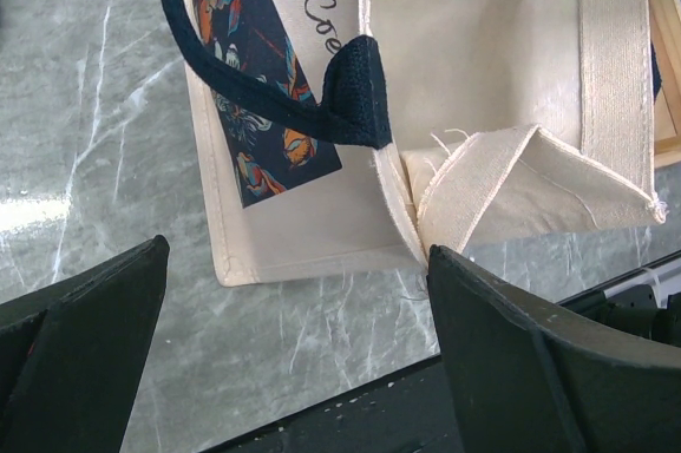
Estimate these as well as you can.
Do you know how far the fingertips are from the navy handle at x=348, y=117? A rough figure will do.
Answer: 0.05 meters.
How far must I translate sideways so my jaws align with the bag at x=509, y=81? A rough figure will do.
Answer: Right 0.11 meters.
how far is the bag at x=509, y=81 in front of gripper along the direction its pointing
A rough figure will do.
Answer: 0.13 meters.
